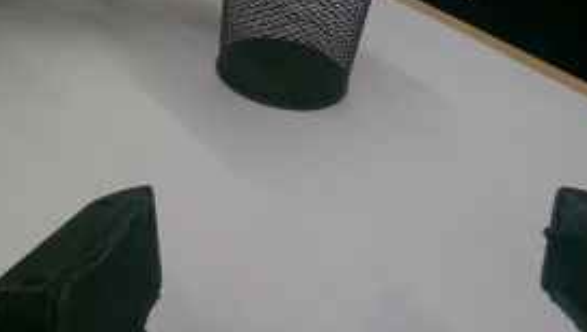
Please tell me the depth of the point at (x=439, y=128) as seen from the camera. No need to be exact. 283 millimeters.
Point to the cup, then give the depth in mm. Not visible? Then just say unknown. (x=303, y=18), 238 millimeters
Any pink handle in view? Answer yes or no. No.
